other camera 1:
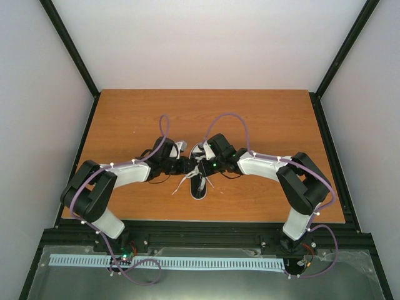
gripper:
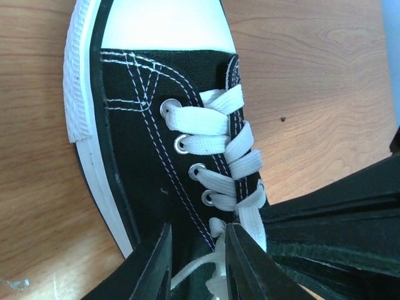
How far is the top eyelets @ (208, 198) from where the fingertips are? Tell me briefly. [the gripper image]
2.9 cm, roughly.
